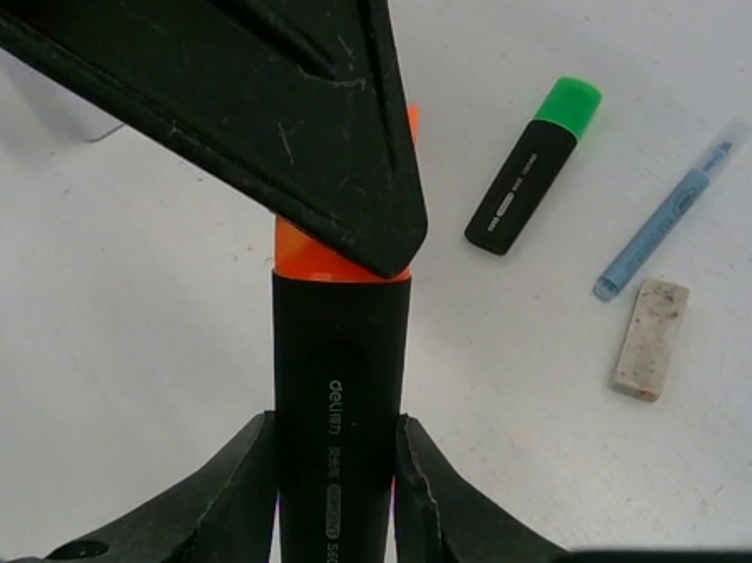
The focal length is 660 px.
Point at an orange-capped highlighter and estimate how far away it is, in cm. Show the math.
Location: (340, 316)
Opposite edges: (277, 402), (399, 408)
Size in pixels = √((399 - 277)² + (408 - 402)²) = 122 px
Physical size ≈ 2.5 cm
Distance from the camera = focal length × physical size / size in pixels = 660 × 2.5 / 122 = 13.5 cm
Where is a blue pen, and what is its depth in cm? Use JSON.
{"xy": [737, 132], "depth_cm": 32.4}
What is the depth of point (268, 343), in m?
0.33
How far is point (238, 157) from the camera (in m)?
0.10
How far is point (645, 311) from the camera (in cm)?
29.0
